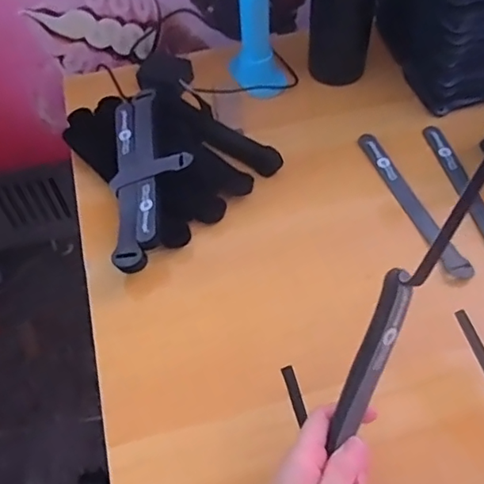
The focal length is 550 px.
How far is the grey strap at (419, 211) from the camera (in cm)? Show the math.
Edge pixels: (359, 137), (466, 279)
True size ~ 17.6 cm
Size in pixels = sqrt((466 - 359)**2 + (279 - 137)**2) = 178 px
Depth = focal length * true size / size in pixels = 550 * 17.6 / 178 = 54.4 cm
